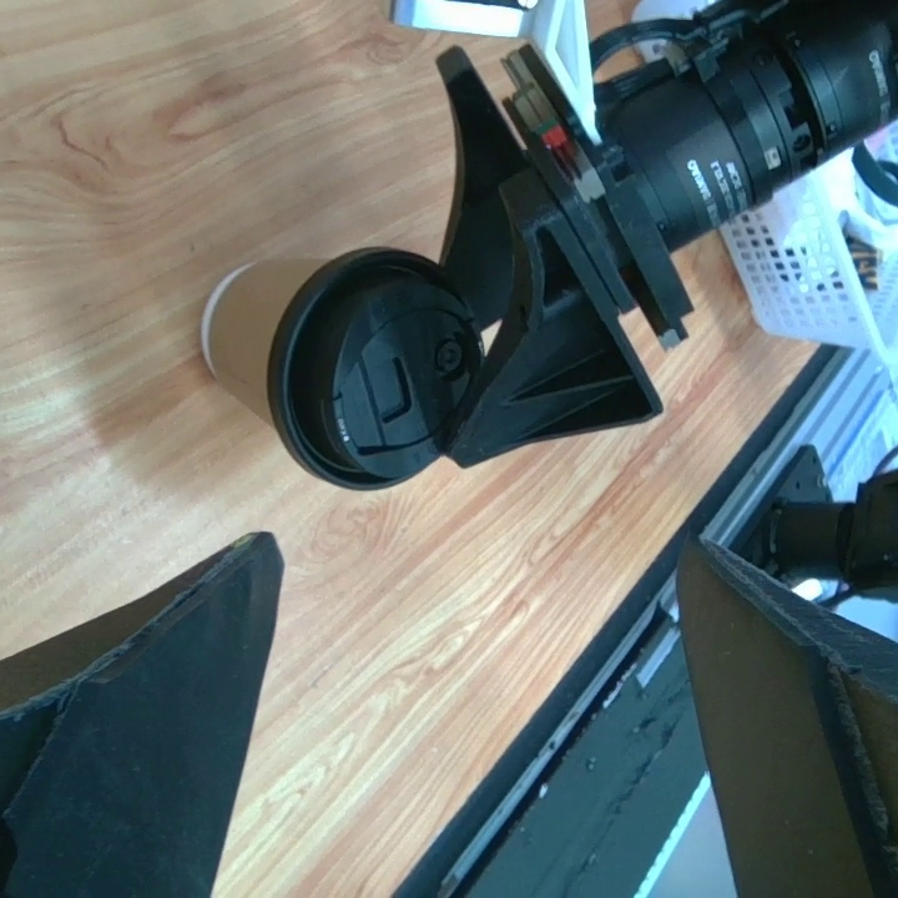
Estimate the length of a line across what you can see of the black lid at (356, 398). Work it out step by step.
True size ~ 8.7 cm
Opposite edges: (323, 478), (417, 255)
Apparent size = sqrt((417 - 323)**2 + (478 - 255)**2) = 242 px
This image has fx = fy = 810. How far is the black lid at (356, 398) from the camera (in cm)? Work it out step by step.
Depth = focal length * true size / apparent size = 810 * 8.7 / 242 = 29.1 cm
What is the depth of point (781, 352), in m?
0.702
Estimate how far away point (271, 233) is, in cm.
37.5
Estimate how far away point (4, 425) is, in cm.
29.7
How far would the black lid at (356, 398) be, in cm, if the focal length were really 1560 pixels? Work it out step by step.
Depth = focal length * true size / apparent size = 1560 * 8.7 / 242 = 56.1 cm
